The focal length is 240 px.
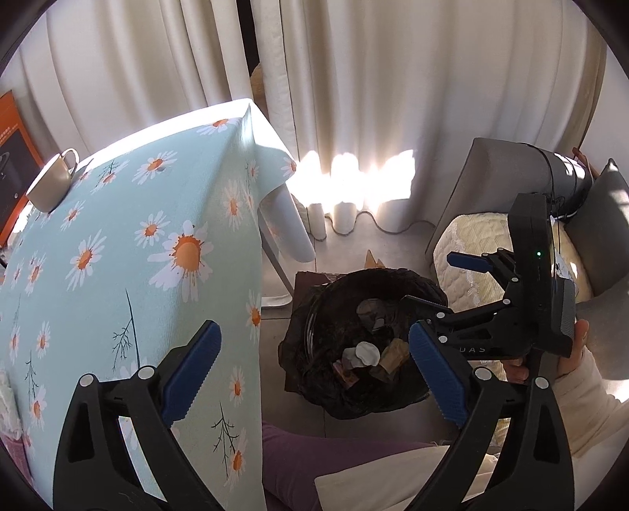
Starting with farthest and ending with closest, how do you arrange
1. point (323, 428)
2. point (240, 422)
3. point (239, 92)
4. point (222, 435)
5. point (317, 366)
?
point (323, 428), point (239, 92), point (317, 366), point (240, 422), point (222, 435)

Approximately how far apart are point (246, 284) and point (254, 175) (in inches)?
7.55

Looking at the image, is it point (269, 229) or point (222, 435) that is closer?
point (222, 435)

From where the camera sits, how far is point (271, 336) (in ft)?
2.724

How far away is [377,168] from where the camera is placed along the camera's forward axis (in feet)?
2.779

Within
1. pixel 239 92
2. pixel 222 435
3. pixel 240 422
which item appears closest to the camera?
pixel 222 435

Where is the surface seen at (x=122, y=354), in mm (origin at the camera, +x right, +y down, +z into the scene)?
(-120, 62, 107)

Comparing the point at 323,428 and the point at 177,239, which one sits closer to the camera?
the point at 177,239

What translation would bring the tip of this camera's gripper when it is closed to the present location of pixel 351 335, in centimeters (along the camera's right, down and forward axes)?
(8.0, 13.6, 36.3)

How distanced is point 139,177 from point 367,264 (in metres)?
0.648

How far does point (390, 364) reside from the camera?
0.417 metres

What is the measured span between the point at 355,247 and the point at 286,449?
0.827 metres

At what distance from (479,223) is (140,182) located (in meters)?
0.737

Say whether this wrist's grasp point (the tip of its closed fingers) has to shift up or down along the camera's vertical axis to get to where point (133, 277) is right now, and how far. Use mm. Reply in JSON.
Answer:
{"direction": "up", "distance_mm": 19}

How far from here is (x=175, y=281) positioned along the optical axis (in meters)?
0.135

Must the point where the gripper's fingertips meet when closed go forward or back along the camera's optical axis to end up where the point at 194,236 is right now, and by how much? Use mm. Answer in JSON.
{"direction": "forward", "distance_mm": 28}

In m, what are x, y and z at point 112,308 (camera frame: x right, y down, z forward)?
(-0.143, 0.038, 0.124)

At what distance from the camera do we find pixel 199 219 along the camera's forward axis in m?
0.166

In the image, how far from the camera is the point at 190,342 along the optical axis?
0.088 metres

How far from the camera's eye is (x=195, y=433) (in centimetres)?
11.0

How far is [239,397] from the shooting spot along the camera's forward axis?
0.195 meters

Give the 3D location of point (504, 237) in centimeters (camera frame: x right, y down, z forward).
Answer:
(52.3, -5.1, 51.7)

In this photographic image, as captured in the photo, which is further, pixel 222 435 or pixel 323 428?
pixel 323 428

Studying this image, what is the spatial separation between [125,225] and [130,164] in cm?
13.6

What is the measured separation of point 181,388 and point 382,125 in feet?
2.752

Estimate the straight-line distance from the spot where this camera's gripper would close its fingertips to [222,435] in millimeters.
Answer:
130

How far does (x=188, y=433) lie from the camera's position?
10.3 centimetres
